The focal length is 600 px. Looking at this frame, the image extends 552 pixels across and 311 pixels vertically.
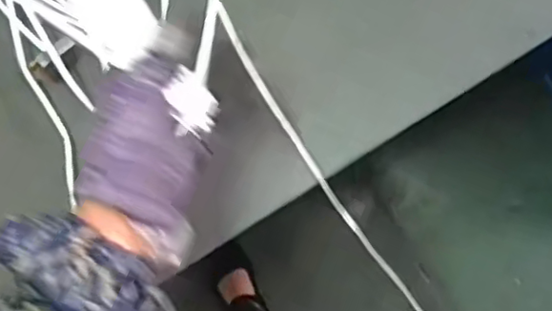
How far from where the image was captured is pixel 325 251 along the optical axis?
1.13m

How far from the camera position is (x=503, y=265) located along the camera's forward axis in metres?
1.16

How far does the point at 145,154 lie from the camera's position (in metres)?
0.37

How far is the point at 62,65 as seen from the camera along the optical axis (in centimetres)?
52.0

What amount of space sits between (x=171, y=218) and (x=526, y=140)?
0.97m

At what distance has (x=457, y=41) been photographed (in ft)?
1.66

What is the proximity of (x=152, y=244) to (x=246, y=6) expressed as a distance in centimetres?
24.9

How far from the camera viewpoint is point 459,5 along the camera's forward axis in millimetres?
506

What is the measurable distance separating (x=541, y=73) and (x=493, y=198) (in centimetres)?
27.4

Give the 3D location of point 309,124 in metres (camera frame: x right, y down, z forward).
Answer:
(0.031, -0.028, 0.525)

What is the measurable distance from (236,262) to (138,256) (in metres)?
0.81

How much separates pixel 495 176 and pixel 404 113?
74.5 centimetres

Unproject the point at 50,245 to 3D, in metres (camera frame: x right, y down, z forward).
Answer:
(-0.115, 0.045, 0.338)

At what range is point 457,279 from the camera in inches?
46.10

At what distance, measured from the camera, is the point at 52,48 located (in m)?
0.51

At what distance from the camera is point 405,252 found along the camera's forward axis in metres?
1.19

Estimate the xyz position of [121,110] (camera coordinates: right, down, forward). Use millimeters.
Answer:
(-87, -28, 360)

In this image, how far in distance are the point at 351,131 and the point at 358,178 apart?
705 mm
